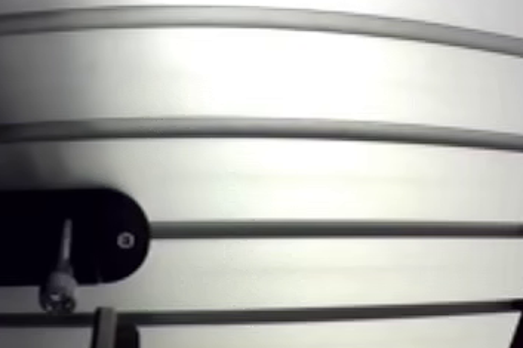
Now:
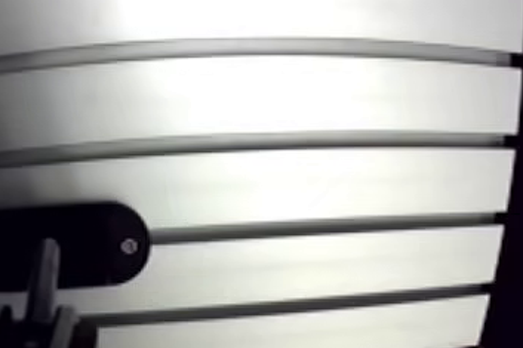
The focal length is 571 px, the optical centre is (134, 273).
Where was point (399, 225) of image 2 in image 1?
[429, 232]
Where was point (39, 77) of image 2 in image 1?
[30, 43]
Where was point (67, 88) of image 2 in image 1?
[65, 56]
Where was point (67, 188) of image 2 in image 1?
[57, 171]
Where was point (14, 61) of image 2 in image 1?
[7, 23]
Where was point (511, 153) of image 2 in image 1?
out of view
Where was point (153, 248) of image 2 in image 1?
[152, 243]
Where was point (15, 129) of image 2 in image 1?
[3, 101]
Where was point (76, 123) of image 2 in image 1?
[72, 97]
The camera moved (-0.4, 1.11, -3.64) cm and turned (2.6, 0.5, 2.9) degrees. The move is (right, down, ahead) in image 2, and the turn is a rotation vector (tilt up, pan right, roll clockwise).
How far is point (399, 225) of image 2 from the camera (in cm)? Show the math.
In image 1: (429, 232)
Lens distortion: too large to triangulate
Estimated depth: about 31.0 cm
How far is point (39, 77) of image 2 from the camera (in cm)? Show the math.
In image 1: (30, 43)
Lens distortion: too large to triangulate
Estimated depth: about 26.8 cm
